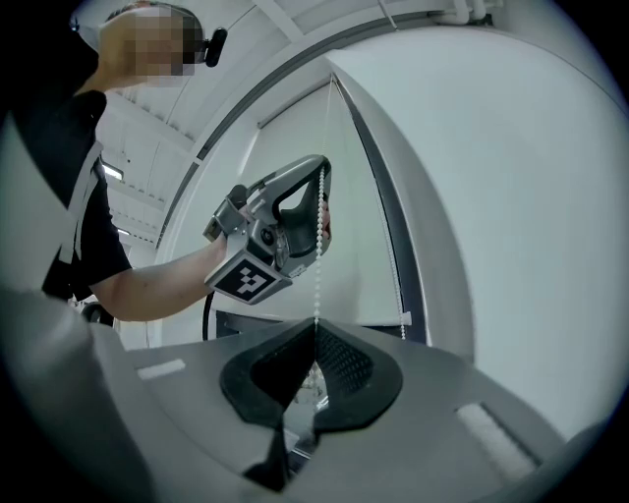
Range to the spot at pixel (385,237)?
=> Somewhere near 29.6 centimeters.
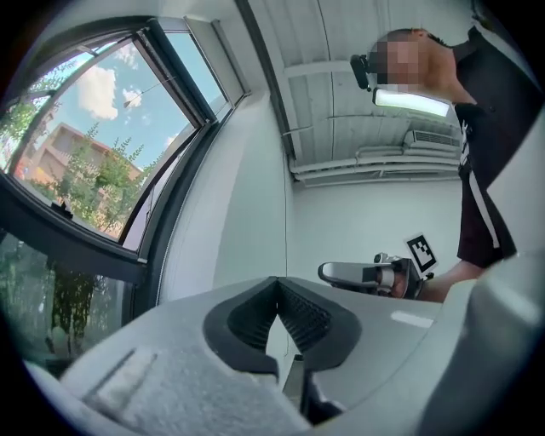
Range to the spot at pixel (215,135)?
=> Somewhere near 59.1 centimeters.
